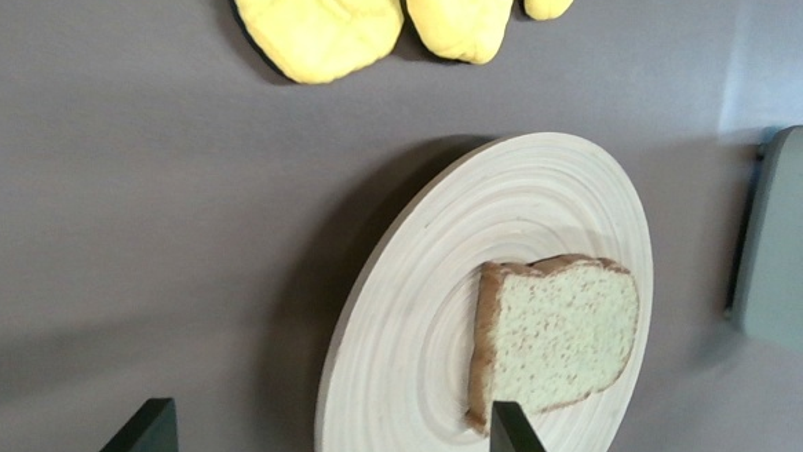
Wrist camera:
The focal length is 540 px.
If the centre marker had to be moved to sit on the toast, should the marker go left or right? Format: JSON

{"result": "right"}

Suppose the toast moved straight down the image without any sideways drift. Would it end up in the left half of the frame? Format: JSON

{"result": "no"}

